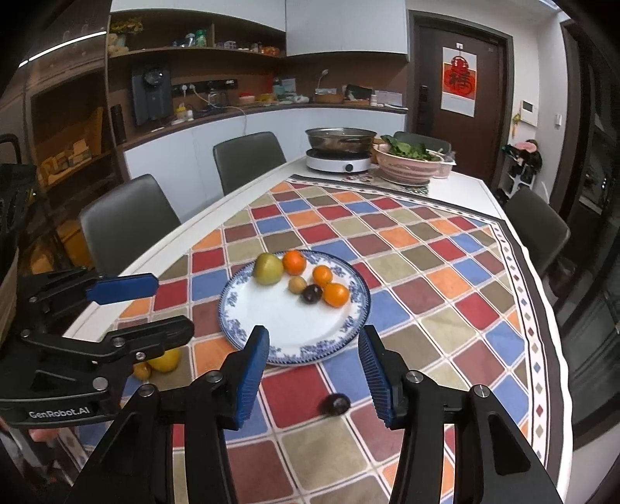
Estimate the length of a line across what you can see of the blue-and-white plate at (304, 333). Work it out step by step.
Physical size: about 21.0 cm
Edges: (221, 327), (368, 291)
Apparent size = sqrt((368 - 221)^2 + (327 - 291)^2) = 151 px
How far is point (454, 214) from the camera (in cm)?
57.0
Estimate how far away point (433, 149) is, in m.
1.061
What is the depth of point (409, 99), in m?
1.547
